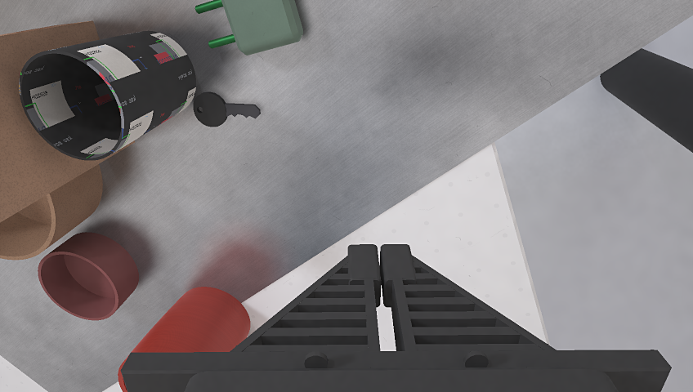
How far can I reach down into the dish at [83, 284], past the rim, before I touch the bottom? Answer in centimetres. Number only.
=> 2.4
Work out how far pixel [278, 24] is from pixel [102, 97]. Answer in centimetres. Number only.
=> 11.6
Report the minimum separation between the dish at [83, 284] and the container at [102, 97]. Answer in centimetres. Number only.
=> 11.7
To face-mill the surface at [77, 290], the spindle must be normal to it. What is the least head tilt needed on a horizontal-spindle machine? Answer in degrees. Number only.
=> 1
